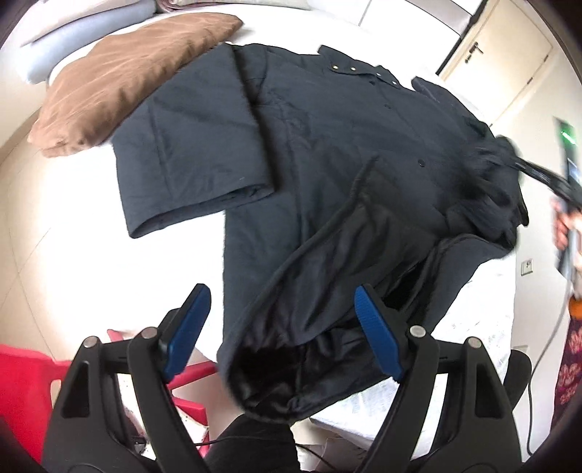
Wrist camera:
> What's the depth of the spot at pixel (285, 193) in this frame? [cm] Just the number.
22.2
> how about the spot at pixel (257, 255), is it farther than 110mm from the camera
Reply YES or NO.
YES
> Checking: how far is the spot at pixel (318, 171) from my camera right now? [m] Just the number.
0.242
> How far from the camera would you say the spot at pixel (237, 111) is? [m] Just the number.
0.243
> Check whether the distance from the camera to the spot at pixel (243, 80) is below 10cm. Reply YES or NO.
NO
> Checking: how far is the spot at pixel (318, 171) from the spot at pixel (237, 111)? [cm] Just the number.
12.5
